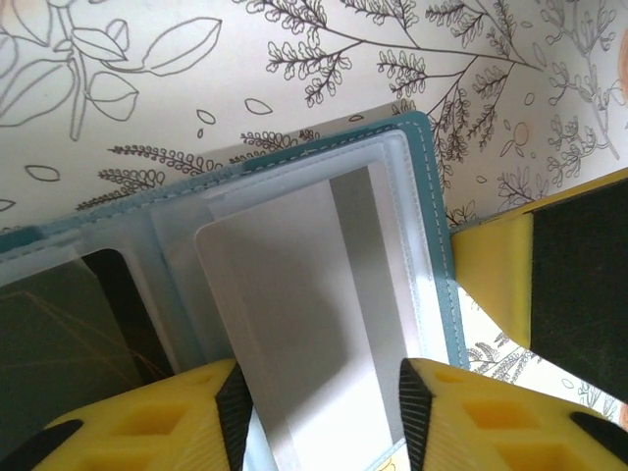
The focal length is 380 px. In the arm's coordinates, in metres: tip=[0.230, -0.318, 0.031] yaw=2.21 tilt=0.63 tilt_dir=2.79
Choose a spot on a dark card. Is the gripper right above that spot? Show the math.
Dark card: at (69, 335)
Spot straight below the gripper: (306, 361)
Gap right in the image ≈ -0.052 m
Gap up in the image ≈ 0.019 m
Image right, in the arm's axes = (cos(yaw), sin(yaw)) = (cos(2.21), sin(2.21)) = (-0.597, 0.803)
Image up, in the arm's axes = (-sin(yaw), cos(yaw)) = (-0.803, -0.597)
Move = gap right × image right + gap up × image up = -0.052 × (-0.597, 0.803) + 0.019 × (-0.803, -0.597) = (0.016, -0.053) m
Goal = tip + move = (0.230, -0.318) + (0.016, -0.053) = (0.246, -0.371) m
Length of the move = √(0.016² + (-0.053)²) = 0.055 m
Lined up (within 0.02 m)? 0.055 ≥ 0.02, so no
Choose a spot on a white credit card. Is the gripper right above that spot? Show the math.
White credit card: at (295, 314)
Spot straight below the gripper: (306, 361)
Gap right in the image ≈ -0.003 m
Gap up in the image ≈ 0.013 m
Image right, in the arm's axes = (cos(yaw), sin(yaw)) = (cos(2.21), sin(2.21)) = (-0.597, 0.803)
Image up, in the arm's axes = (-sin(yaw), cos(yaw)) = (-0.803, -0.597)
Move = gap right × image right + gap up × image up = -0.003 × (-0.597, 0.803) + 0.013 × (-0.803, -0.597) = (-0.009, -0.010) m
Goal = tip + move = (0.230, -0.318) + (-0.009, -0.010) = (0.221, -0.328) m
Length of the move = √((-0.009)² + (-0.010)²) = 0.013 m
Lined up (within 0.02 m)? 0.013 < 0.02, so yes
